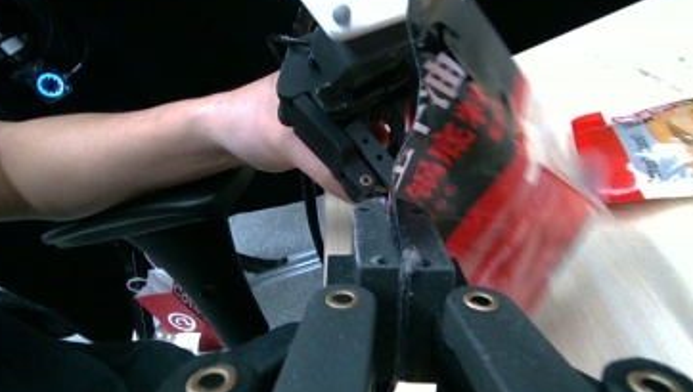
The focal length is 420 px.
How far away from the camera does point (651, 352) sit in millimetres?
169

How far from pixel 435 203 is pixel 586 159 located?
0.17m

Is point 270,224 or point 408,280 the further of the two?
point 270,224

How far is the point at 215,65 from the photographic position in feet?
3.23

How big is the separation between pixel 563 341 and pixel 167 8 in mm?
996

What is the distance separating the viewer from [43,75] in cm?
96.8

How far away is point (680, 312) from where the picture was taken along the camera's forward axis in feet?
0.58

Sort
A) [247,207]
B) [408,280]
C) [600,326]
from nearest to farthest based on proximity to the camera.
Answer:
[408,280] → [600,326] → [247,207]

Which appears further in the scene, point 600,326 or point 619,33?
point 619,33

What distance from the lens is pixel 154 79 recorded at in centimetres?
102.1

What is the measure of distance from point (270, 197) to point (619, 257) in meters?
1.14

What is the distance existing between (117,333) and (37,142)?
3.174 ft

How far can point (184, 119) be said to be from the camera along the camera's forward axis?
29.3 cm

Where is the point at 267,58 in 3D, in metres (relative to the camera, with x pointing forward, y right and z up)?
(0.966, -0.184, 0.319)

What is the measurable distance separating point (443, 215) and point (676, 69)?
288 millimetres

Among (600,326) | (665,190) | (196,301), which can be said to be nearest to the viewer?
(600,326)

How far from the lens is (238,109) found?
0.26 m

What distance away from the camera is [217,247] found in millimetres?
408

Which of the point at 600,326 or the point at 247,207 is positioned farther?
the point at 247,207

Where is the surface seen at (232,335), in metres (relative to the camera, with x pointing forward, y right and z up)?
(0.477, -0.131, -0.161)

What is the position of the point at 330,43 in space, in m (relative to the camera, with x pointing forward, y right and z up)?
(0.160, -0.006, 0.059)

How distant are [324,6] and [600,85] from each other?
10.53 inches

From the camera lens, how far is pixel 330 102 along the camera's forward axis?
18.5 cm
